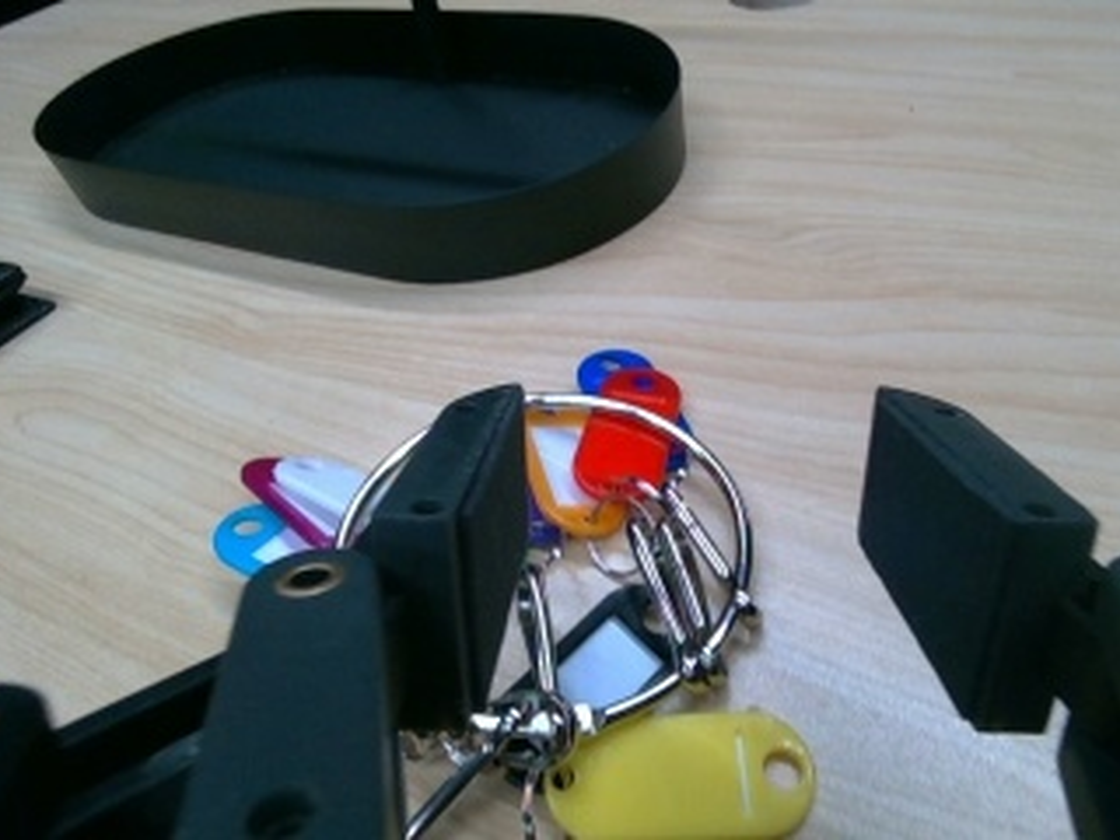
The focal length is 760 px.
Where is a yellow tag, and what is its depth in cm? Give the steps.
Location: (701, 778)
Edge pixels: (551, 775), (813, 775)
Size in the image = 813 - 551 = 262 px
Physical size ≈ 4.7 cm
Depth = focal length · physical size / size in the image = 760 · 4.7 / 262 = 13.6 cm
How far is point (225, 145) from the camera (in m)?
0.353
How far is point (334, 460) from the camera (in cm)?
20.4
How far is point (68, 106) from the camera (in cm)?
34.5
